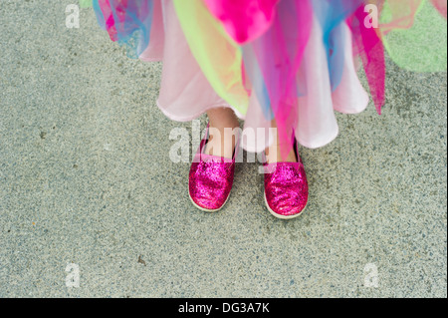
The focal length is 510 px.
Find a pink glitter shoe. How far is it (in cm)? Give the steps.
Pixel: (211, 178)
Endpoints: (207, 211), (208, 127)
Span in pixels = sqrt((208 - 207)^2 + (211 - 127)^2) = 84 px
Actual span: about 12.5 cm
Distance from the camera = focal length * actual span / span in pixels = 510 * 12.5 / 84 = 75.9 cm
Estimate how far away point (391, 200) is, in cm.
76.5
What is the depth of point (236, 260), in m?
0.743
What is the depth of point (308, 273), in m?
0.733
